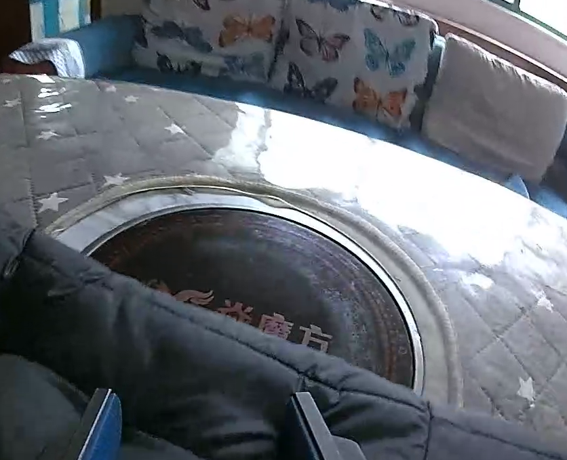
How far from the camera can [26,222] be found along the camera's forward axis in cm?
28.9

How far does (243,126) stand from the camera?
513 mm

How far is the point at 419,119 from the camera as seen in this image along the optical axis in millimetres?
1770

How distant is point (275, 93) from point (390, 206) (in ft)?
4.631

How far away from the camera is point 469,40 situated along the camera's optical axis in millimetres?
2019

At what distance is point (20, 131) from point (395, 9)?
1.658 metres

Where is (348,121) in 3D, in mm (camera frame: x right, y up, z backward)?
(266, 428, -1600)

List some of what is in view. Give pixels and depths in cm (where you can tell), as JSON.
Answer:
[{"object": "dark round inset", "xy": [266, 278], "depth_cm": 25.1}, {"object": "jacket", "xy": [199, 366]}]

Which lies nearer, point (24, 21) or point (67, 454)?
point (67, 454)

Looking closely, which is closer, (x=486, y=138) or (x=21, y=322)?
(x=21, y=322)

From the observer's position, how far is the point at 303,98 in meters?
1.718

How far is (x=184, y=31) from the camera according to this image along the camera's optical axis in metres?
1.721

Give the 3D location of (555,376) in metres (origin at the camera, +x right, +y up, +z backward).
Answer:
(0.226, -0.103, -0.269)

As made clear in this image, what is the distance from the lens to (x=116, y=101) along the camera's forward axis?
51.8cm

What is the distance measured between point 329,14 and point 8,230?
176.4 cm

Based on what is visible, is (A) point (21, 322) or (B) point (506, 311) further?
(B) point (506, 311)

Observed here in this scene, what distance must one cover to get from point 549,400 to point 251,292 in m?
0.239

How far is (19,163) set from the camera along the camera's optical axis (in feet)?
1.190
